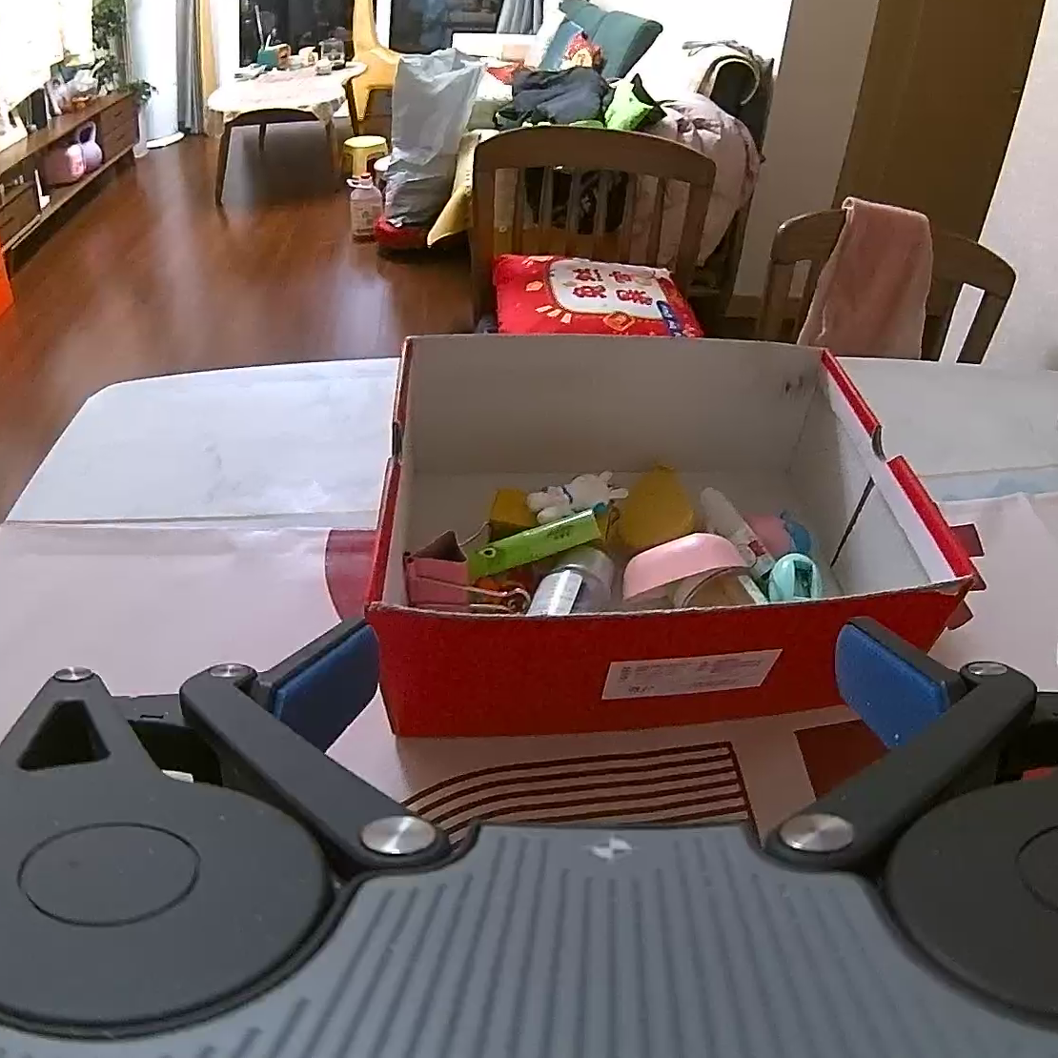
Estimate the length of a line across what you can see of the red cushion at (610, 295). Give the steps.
Actual size: about 31.9 cm
Edge pixels: (496, 294), (683, 297)
Size in the image = sqrt((683 - 496)^2 + (297 - 294)^2) = 187 px
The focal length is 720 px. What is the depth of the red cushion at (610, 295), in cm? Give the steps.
Depth = focal length * actual size / size in the image = 720 * 31.9 / 187 = 122.8 cm
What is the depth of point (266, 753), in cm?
7.1
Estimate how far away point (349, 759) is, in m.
0.309
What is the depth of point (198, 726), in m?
0.077
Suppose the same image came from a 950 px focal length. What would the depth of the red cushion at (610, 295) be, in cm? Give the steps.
Depth = focal length * actual size / size in the image = 950 * 31.9 / 187 = 162.1 cm
